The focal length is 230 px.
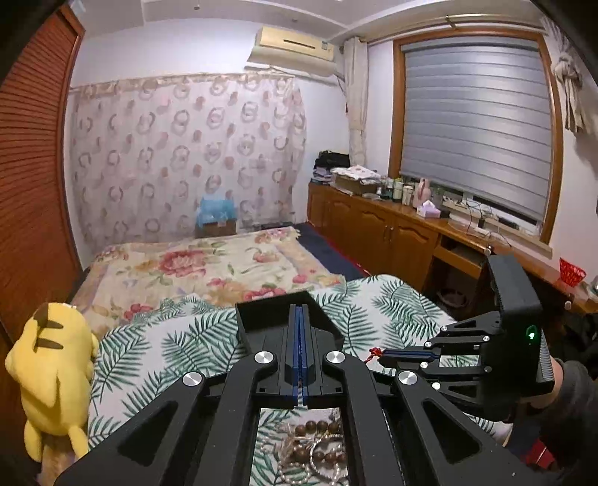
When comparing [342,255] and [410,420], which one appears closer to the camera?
[410,420]

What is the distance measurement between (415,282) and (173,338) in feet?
4.856

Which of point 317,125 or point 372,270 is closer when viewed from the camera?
point 372,270

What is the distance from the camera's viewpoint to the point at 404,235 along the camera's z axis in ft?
4.767

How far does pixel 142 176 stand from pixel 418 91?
254.0cm

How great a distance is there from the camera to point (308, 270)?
3.776 ft

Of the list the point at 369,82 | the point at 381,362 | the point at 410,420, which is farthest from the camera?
the point at 369,82

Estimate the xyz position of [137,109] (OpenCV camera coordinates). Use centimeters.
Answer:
(-137.9, -123.9, 130.6)

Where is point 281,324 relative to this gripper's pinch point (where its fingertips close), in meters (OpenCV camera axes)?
(-0.031, 0.089, 0.264)

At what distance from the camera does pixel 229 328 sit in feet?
1.230

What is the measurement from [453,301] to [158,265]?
1.943 m

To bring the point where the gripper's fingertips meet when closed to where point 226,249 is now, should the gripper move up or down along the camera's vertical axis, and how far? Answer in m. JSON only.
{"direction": "up", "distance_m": 0.066}

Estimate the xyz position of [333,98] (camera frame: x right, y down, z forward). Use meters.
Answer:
(0.381, -1.713, 2.087)

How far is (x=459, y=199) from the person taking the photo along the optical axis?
145.6cm

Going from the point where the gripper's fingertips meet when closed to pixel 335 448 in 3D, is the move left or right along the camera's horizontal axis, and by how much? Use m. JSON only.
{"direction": "right", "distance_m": 0.043}

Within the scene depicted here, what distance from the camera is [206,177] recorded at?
75.22 inches

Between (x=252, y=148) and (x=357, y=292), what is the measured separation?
1.918 m

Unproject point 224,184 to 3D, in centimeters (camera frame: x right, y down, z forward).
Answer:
(-69.5, -66.0, 201.2)

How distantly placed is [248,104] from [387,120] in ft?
4.317

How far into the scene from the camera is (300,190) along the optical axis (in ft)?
7.834

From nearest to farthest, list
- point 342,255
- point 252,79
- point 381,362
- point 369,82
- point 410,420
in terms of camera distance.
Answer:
point 410,420
point 381,362
point 342,255
point 252,79
point 369,82

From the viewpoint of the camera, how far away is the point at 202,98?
1554 millimetres

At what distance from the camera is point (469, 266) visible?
104.1 centimetres

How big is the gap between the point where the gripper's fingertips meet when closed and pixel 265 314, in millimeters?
261

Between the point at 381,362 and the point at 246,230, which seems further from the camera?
the point at 246,230

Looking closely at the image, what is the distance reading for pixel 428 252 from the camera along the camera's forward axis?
4.263ft

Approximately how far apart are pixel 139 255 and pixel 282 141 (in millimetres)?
1646
